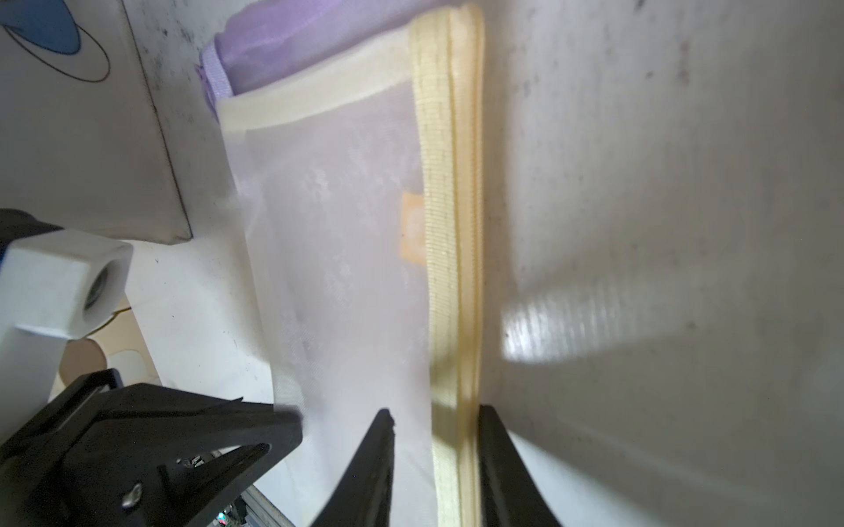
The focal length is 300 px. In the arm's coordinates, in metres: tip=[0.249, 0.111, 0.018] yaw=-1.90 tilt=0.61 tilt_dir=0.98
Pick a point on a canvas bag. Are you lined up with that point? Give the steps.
Canvas bag: at (82, 137)
Going straight down, the gripper lands at: (431, 426)
Gap right in the image ≈ -0.259 m
Gap up in the image ≈ 0.087 m
Image right, in the arm's axes = (cos(yaw), sin(yaw)) = (cos(-1.90), sin(-1.90)) = (-0.323, -0.946)
Image up, in the arm's axes = (-sin(yaw), cos(yaw)) = (0.946, -0.323)
Move = gap right · image right + gap up · image up = -0.259 · (-0.323, -0.946) + 0.087 · (0.946, -0.323) = (0.166, 0.217) m
Target = tip + move = (0.249, 0.111) + (0.166, 0.217) = (0.415, 0.328) m
Distance to move = √(0.166² + 0.217²) = 0.273 m
Lined up (within 0.02 m)? 0.273 ≥ 0.02, so no
